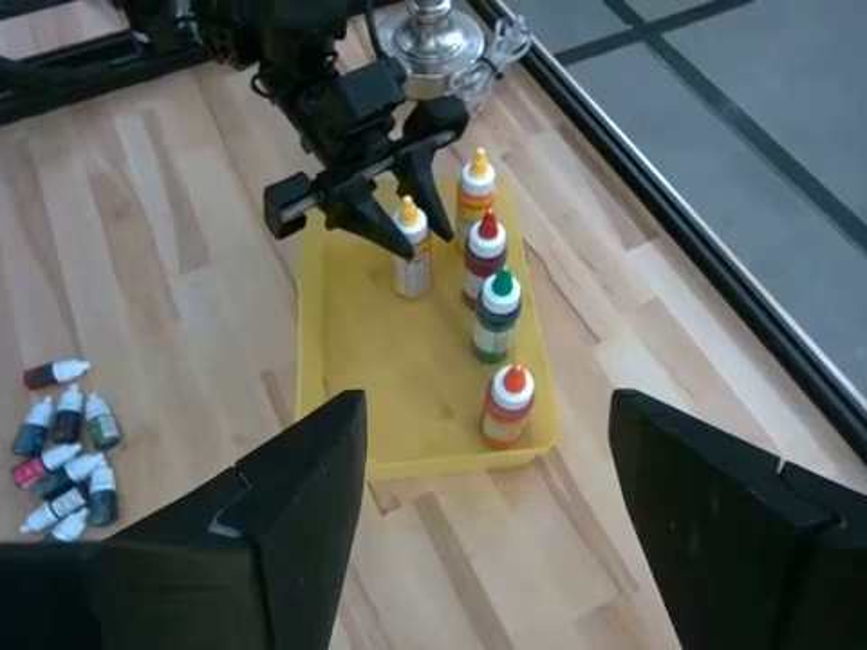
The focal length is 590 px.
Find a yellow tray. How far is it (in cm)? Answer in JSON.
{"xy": [385, 343], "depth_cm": 51.3}
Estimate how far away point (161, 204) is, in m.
0.584
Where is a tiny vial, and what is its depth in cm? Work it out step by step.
Position in the image: (64, 371)
Opposite edges: (23, 380), (88, 365)
Size in pixels = √((88 − 23)² + (380 − 365)²) = 67 px
Physical size ≈ 5.2 cm
Distance from the camera = focal length × physical size / size in pixels = 590 × 5.2 / 67 = 45.8 cm
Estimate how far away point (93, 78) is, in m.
0.643
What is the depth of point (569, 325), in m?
0.524
